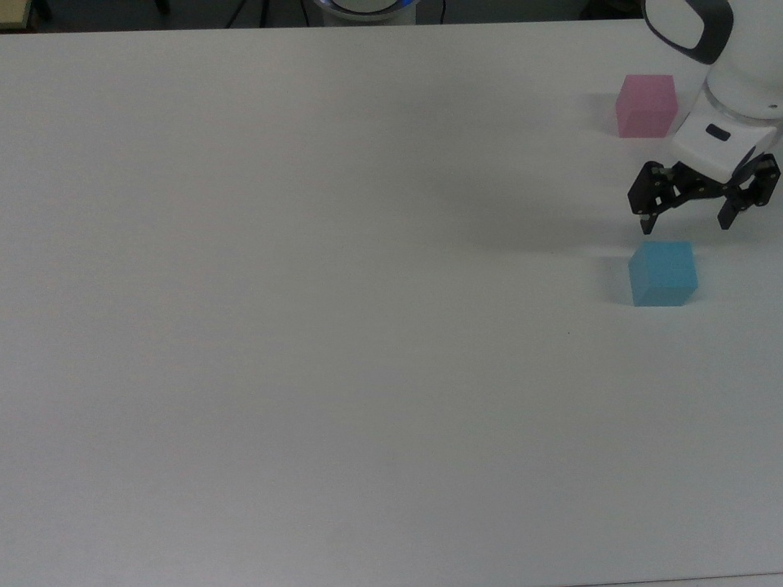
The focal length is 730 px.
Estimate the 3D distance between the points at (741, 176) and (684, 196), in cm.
6.6
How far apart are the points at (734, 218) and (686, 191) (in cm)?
10.2
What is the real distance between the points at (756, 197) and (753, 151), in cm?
15.1
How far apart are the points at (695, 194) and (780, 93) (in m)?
0.163
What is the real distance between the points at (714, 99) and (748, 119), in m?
0.036
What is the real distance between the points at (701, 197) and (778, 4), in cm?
26.1
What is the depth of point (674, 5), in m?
0.641
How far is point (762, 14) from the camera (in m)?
0.588
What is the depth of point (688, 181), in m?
0.777
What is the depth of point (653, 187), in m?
0.777
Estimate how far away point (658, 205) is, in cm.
80.9
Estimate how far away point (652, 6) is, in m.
0.665
